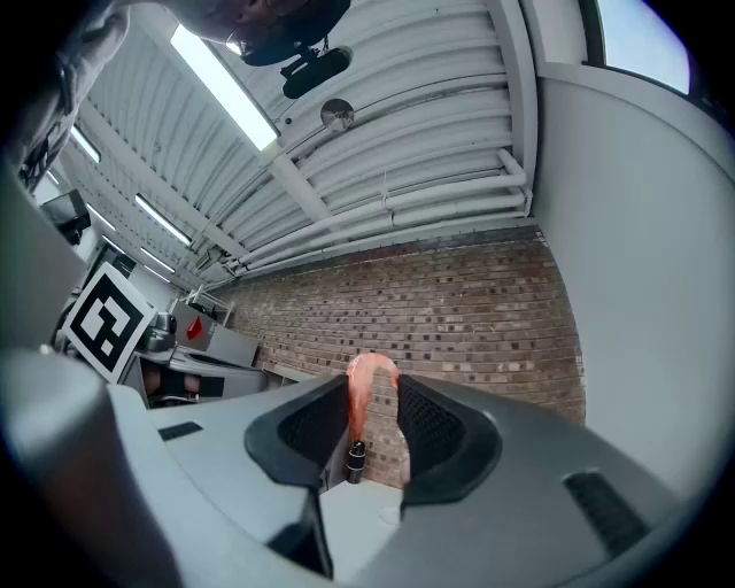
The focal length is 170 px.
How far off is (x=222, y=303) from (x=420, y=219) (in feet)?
9.959

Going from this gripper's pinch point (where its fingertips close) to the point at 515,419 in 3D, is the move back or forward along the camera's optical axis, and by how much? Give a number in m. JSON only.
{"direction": "back", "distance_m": 0.067}

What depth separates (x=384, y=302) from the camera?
1294 mm

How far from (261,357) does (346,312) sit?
3.691ft

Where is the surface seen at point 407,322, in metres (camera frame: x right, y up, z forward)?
(0.236, -0.195, 1.144)

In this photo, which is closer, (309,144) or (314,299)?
(309,144)

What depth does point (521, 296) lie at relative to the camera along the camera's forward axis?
2.871 ft

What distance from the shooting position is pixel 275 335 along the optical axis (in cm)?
166.4

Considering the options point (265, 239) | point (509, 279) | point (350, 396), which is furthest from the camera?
point (265, 239)

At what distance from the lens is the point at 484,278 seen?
1042mm

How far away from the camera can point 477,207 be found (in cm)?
99.2

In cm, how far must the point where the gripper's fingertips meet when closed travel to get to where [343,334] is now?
125.1

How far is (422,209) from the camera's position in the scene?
1184 millimetres

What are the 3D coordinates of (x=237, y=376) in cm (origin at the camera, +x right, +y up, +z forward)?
(-13.0, -8.0, 13.4)

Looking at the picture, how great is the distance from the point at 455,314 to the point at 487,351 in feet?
0.974

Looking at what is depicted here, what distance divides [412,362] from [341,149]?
1.632 metres

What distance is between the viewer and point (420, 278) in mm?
1255

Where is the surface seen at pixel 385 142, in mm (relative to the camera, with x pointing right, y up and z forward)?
(101, 1133, 1070)

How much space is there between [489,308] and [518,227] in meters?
0.747

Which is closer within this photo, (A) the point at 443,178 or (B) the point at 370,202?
(A) the point at 443,178

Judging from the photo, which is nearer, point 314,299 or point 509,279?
point 509,279

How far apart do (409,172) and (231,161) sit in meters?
1.752

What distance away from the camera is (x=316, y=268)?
187.7 centimetres

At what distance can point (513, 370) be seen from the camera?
2.408 feet

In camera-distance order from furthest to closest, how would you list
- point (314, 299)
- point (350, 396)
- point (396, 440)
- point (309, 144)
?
point (314, 299) > point (309, 144) > point (396, 440) > point (350, 396)

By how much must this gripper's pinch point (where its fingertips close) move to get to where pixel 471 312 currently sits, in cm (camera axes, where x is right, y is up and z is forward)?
(61.9, -6.9, 87.6)

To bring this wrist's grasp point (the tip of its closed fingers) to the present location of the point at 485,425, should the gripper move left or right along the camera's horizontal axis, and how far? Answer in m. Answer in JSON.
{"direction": "right", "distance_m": 0.044}
